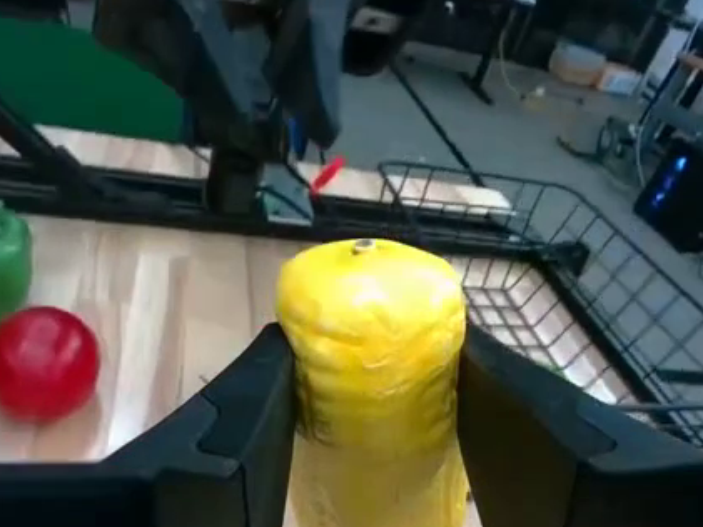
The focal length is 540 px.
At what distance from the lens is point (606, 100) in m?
4.828

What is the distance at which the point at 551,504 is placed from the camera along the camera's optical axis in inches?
2.61

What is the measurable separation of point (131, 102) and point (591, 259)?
3.699 feet

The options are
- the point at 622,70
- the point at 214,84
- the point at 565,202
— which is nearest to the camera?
the point at 214,84

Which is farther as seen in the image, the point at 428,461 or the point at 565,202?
the point at 565,202

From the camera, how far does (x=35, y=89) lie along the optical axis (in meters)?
1.271

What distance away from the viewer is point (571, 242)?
668mm

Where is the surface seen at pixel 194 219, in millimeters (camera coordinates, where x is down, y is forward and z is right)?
(-44, 534, -155)

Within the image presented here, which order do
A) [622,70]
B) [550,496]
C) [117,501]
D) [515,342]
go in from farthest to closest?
[622,70] → [515,342] → [550,496] → [117,501]

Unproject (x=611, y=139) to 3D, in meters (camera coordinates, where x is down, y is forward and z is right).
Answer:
(-0.904, 4.002, 1.888)

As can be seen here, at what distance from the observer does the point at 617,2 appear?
4.495m

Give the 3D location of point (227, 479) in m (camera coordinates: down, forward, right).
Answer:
(0.023, 0.057, -0.013)

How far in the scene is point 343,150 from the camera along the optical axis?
2885 millimetres

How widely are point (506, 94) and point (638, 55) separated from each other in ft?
3.717

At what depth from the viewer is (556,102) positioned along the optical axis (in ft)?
15.591

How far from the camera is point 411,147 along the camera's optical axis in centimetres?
317.3

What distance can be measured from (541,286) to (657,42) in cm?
494.5

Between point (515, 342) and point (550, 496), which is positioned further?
point (515, 342)

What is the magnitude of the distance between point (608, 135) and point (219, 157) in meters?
4.148

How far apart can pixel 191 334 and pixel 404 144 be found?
9.507 feet

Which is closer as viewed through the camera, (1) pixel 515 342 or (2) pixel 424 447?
(2) pixel 424 447

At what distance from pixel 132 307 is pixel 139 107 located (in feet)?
3.447

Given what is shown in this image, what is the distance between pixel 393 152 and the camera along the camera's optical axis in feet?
10.003
